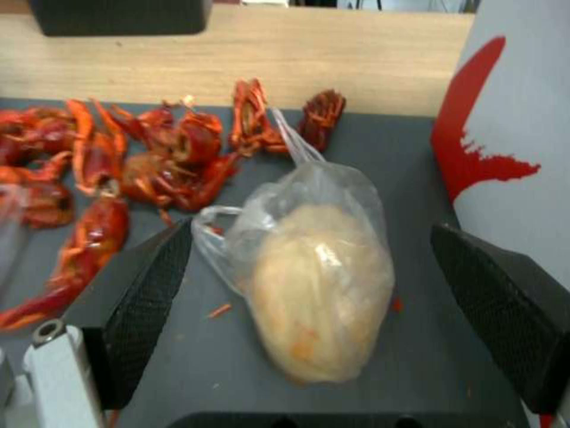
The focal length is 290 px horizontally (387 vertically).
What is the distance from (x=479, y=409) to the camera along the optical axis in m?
0.157

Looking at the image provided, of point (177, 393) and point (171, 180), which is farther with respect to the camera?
point (171, 180)

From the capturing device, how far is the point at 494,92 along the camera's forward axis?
16.3cm

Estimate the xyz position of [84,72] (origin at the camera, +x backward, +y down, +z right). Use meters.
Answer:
(-0.349, -0.130, -0.247)

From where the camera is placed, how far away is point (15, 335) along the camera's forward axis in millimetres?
173

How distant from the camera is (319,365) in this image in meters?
0.148

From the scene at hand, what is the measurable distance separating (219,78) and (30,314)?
0.260 m

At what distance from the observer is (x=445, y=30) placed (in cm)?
42.4

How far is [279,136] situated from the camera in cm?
25.8

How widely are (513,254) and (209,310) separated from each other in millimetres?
159

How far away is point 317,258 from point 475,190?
114mm

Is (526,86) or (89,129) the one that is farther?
(89,129)

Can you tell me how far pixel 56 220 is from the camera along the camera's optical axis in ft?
0.702

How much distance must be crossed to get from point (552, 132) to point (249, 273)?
0.151 meters

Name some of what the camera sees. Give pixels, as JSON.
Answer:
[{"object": "knotted clear bag", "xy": [317, 286]}]

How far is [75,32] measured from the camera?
0.396 metres

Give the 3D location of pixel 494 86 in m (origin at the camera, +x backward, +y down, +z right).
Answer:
(-0.163, -0.055, 0.120)

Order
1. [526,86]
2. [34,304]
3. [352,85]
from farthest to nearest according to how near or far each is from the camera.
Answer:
[352,85] → [34,304] → [526,86]
